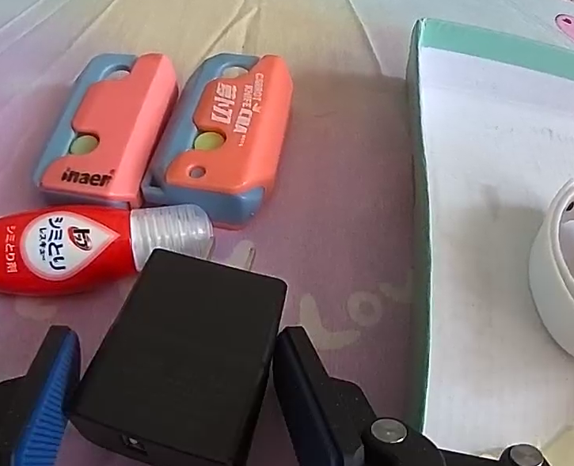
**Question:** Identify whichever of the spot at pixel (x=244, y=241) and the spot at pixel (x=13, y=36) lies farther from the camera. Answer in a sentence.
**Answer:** That's the spot at pixel (x=13, y=36).

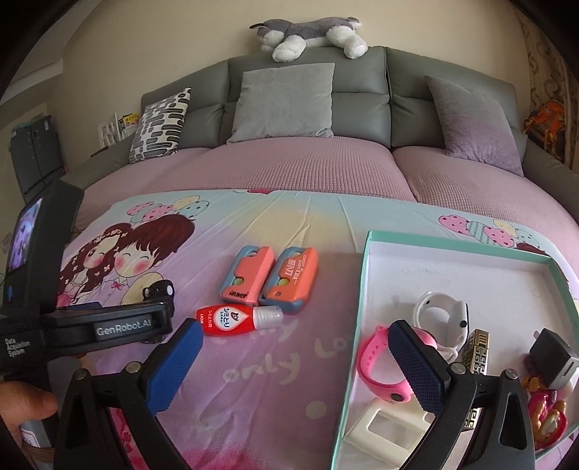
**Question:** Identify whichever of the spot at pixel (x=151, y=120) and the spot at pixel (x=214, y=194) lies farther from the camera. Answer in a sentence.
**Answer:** That's the spot at pixel (x=151, y=120).

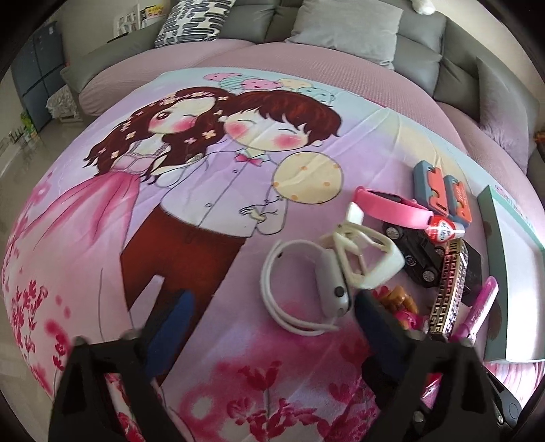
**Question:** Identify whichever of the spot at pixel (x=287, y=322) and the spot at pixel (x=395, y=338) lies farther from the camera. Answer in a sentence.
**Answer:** That's the spot at pixel (x=287, y=322).

